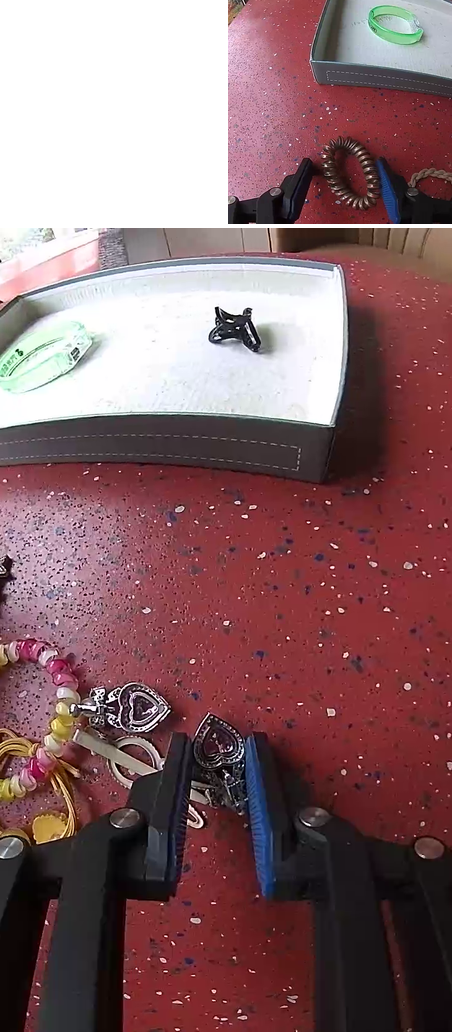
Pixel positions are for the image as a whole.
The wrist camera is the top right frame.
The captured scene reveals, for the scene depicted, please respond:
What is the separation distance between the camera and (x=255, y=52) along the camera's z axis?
0.18 m

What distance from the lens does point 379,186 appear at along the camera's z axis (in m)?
0.11

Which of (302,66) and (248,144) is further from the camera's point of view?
(302,66)

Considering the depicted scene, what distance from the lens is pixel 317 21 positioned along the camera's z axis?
0.20m

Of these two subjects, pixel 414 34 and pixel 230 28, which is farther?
pixel 230 28

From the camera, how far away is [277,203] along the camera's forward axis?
6.7cm

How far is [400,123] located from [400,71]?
0.157 ft

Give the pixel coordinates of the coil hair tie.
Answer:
[351, 173]

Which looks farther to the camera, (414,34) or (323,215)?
(414,34)

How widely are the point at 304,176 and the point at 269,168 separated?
0.05 meters

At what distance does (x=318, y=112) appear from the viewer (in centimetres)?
14.4

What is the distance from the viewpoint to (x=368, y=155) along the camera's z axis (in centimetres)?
11.9

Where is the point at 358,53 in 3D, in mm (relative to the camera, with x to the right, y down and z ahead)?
(20, -65, 166)

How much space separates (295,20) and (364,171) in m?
0.22

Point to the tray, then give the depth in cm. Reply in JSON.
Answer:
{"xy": [416, 85], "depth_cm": 13.6}

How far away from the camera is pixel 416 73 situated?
117 millimetres

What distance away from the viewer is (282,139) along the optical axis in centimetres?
13.5

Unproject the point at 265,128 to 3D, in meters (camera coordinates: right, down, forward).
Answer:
(-0.072, 0.016, 0.139)

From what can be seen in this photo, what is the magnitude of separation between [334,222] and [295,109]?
109 millimetres
